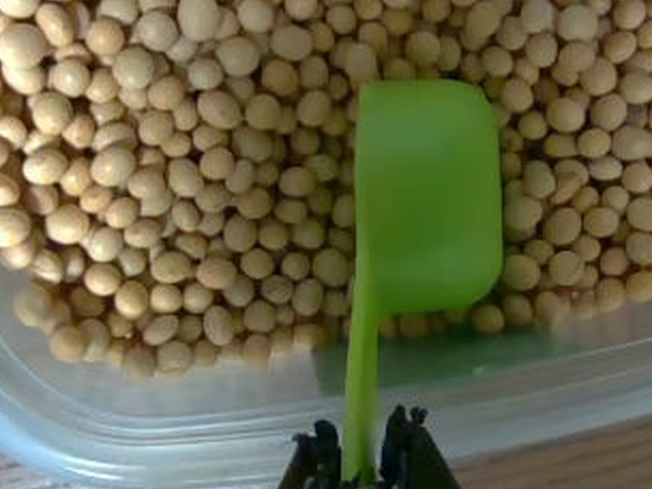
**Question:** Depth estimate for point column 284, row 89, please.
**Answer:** Maybe 5.1 in.

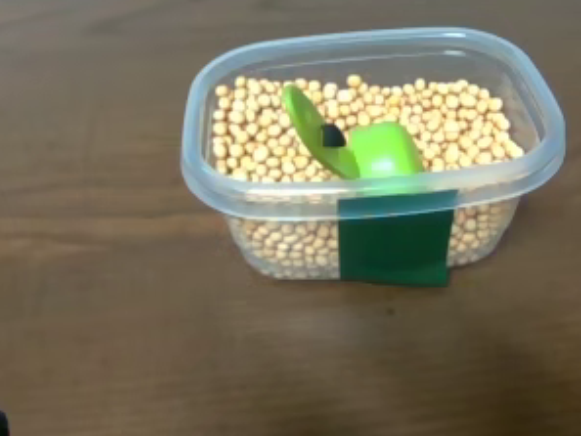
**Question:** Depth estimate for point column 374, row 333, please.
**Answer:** Maybe 10.8 in.

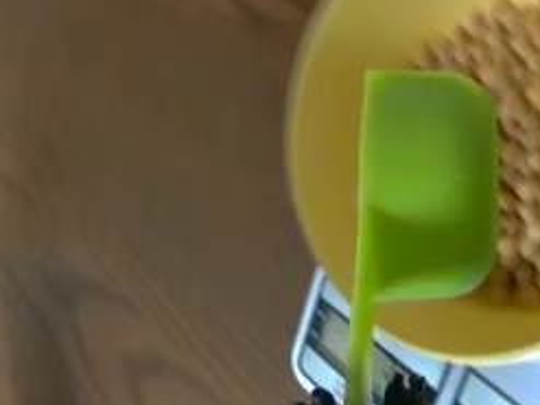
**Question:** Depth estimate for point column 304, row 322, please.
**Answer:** Maybe 12.0 in.

